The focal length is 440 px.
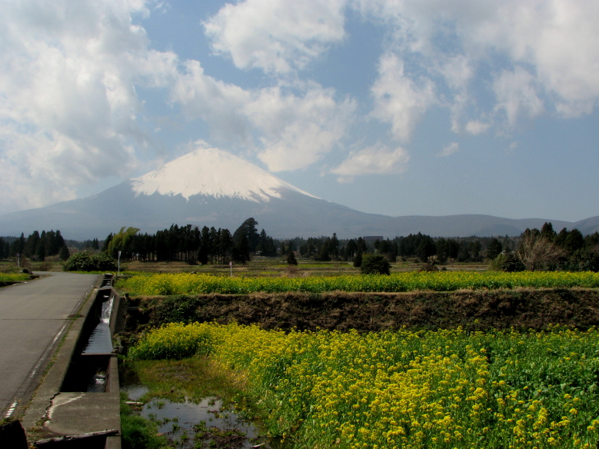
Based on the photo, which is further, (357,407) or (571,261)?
(571,261)

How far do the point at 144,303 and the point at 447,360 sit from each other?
10.8m

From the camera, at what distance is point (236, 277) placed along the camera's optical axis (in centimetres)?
1782

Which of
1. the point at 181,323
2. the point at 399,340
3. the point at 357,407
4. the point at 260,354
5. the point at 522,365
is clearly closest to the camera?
the point at 357,407

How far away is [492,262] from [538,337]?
2607cm

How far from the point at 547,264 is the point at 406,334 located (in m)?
22.2

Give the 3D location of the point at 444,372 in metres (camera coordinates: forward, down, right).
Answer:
(6.51, 2.20, 2.16)

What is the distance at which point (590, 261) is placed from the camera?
2699cm

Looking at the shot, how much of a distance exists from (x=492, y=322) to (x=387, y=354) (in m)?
8.25

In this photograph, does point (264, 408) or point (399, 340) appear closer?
point (264, 408)

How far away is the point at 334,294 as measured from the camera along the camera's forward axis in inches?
617

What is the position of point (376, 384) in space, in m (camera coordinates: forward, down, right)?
(6.19, 2.26, 1.09)

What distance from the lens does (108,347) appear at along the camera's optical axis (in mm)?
11551

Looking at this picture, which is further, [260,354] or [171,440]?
[260,354]

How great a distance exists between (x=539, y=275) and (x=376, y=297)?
8285 mm

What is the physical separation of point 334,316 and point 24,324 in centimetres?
900

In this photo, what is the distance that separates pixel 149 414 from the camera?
7001 millimetres

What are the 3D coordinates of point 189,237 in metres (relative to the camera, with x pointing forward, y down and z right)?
(59.38, 1.75, -14.97)

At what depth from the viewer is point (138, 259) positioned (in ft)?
215

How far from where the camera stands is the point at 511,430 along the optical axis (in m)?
4.87

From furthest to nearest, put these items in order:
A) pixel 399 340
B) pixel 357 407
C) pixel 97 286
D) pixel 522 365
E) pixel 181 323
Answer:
pixel 97 286 → pixel 181 323 → pixel 399 340 → pixel 522 365 → pixel 357 407

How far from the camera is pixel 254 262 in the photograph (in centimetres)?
6078

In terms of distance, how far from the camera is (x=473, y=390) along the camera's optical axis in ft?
19.2
